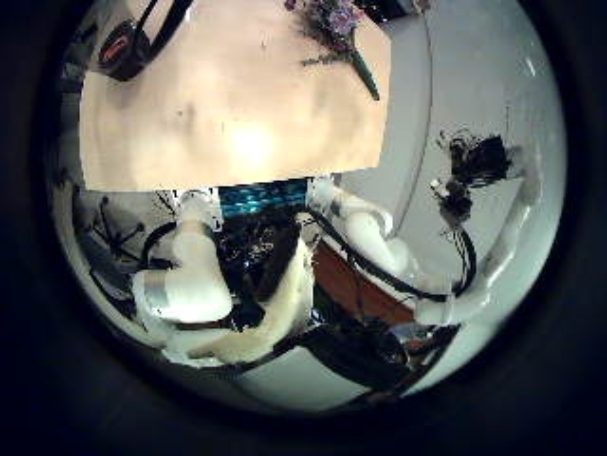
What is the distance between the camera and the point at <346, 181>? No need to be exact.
About 1.52m from the camera.
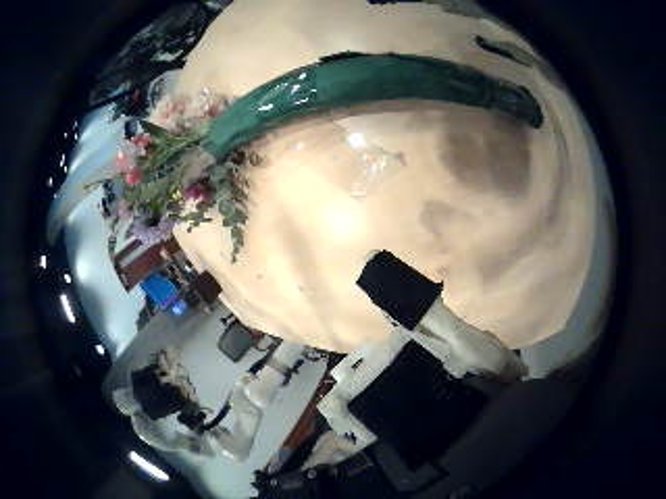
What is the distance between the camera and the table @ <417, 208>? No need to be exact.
About 0.12m from the camera.
